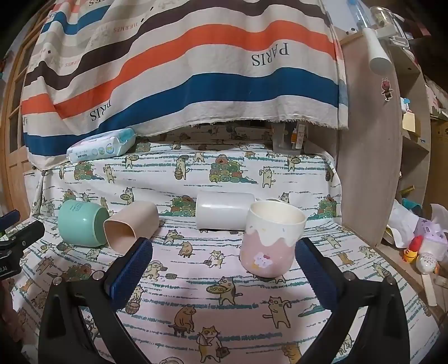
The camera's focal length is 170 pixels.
Query: Tell me whether the pink-and-cream cup at pixel (272, 238) is closer to the camera than the spot at (214, 219). (Y/N)
Result: Y.
Query: I'd like the distance from the camera to the spot at (351, 169). In meters, please. A rough figure will do.
Result: Relative to the camera, the spot at (351, 169) sits at a depth of 0.34 m.
Query: How far away does the spot at (237, 243) sit from the point where this was shot in meters? A rough figure will do.
Result: The range from the camera to the spot at (237, 243) is 0.30 m.
Query: Looking at this photo, what's the depth of the spot at (183, 216) in meters? A rough figure will do.
Result: Along the camera's viewing axis, the spot at (183, 216) is 0.41 m out.
Query: So how far away from us is the spot at (240, 165) in this picture in meters? A rough figure will do.
Result: Relative to the camera, the spot at (240, 165) sits at a depth of 0.39 m.
Query: How far does the camera sit from the spot at (310, 56) in meters? A rough figure will do.
Result: The camera is separated from the spot at (310, 56) by 0.26 m.
Query: distance from camera to the spot at (186, 181) in meters? A rough figure will do.
Result: The image puts the spot at (186, 181) at a depth of 0.38 m.
